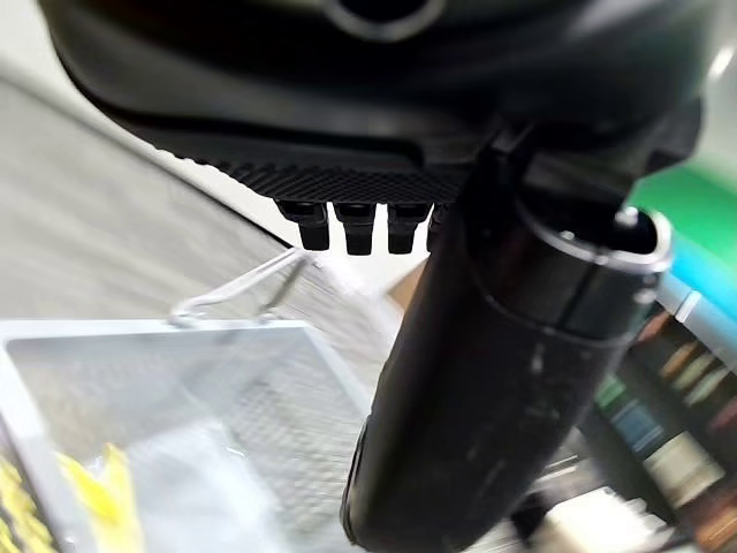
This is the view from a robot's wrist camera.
distance camera the spot at pixel (557,191)
Measure in cm. Round it. Answer in a sentence. I'd estimate 5 centimetres.
distance camera the spot at pixel (243,456)
Measure in cm. Round it. Answer in a sentence. I'd estimate 46 centimetres.
distance camera the spot at pixel (303,225)
Measure in cm. Round it. Answer in a sentence. I'd estimate 15 centimetres.
